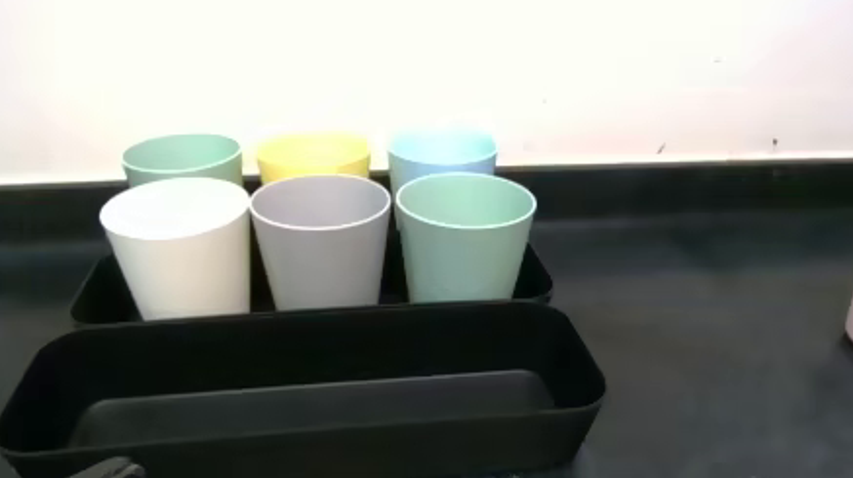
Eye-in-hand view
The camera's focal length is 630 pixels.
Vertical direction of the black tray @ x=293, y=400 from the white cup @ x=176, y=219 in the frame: down
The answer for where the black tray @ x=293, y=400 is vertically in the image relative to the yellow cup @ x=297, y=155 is down.
